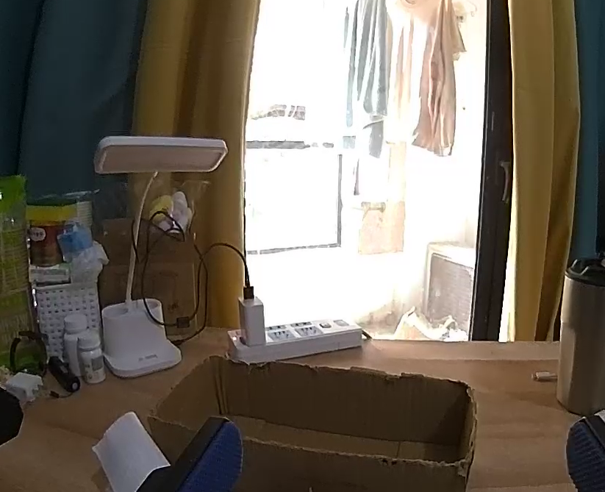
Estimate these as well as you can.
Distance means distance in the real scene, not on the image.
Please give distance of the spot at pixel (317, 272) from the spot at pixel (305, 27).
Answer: It's about 3.5ft.
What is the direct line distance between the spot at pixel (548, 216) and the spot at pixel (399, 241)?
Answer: My estimate is 3.1ft.
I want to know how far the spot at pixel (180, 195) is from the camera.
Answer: I'd estimate 2.4ft.
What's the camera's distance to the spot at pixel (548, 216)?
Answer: Maybe 3.4ft.
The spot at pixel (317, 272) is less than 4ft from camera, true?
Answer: No
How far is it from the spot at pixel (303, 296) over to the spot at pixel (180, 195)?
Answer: Straight line: 4.7ft.
